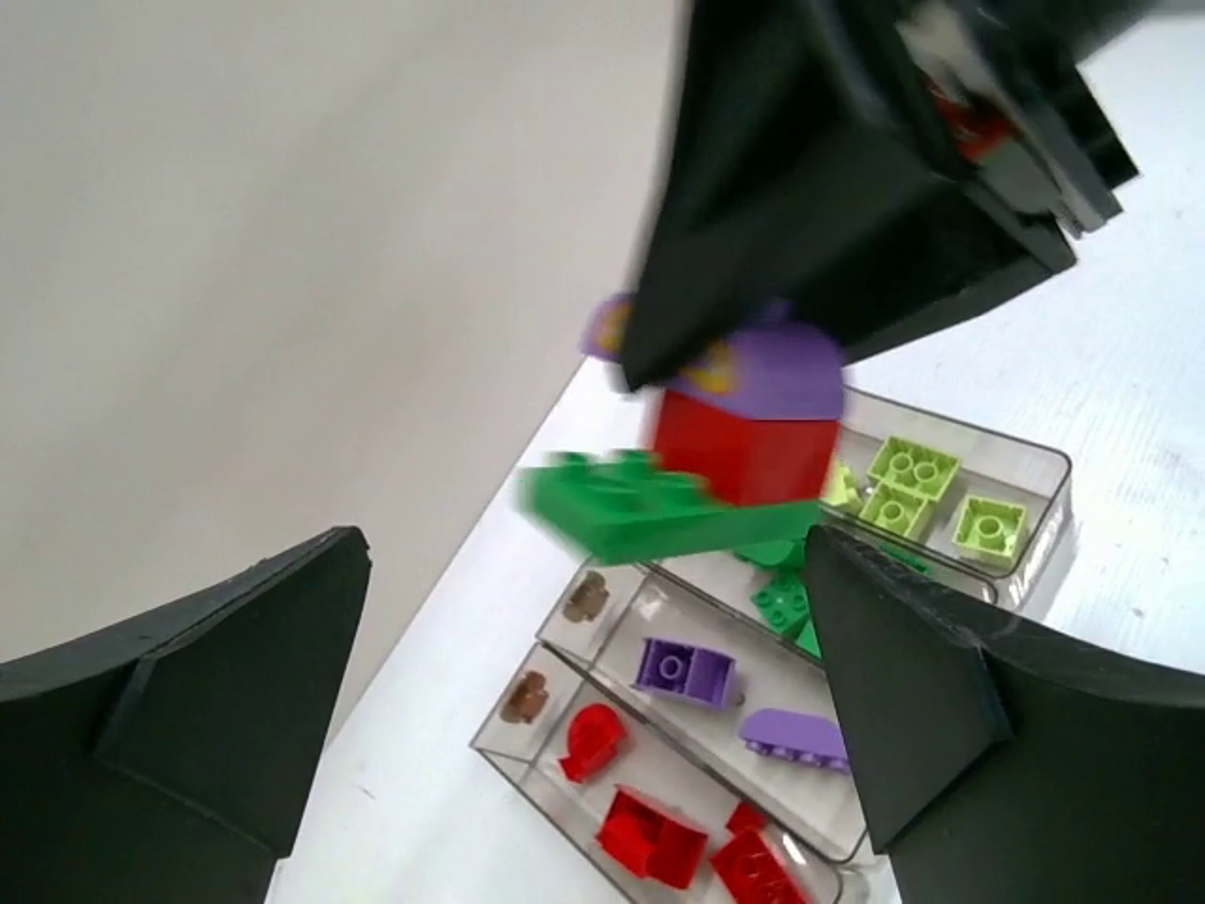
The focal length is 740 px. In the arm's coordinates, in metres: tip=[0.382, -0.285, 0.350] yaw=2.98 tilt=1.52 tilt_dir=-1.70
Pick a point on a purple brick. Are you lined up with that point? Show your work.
Purple brick: at (680, 669)
Going straight down, the gripper lands at: (579, 542)
Error right in the picture ≈ -0.108 m (measured in the arm's xy plane; from this camera angle, the point appears right of the landing spot)
Error up in the picture ≈ 0.084 m (measured in the arm's xy plane; from this camera angle, the point appears below the landing spot)
Picture right, in the arm's axes = (cos(yaw), sin(yaw)) = (cos(2.98), sin(2.98)) = (-0.987, 0.161)
Picture up, in the arm's axes = (-sin(yaw), cos(yaw)) = (-0.161, -0.987)
Move = error right × picture right + error up × picture up = -0.108 × (-0.987, 0.161) + 0.084 × (-0.161, -0.987) = (0.093, -0.100) m
Target = tip + move = (0.382, -0.285) + (0.093, -0.100) = (0.475, -0.385) m
Length of the move = √(0.093² + (-0.100)²) = 0.137 m
Lined up (within 0.02 m)? 0.137 ≥ 0.02, so no
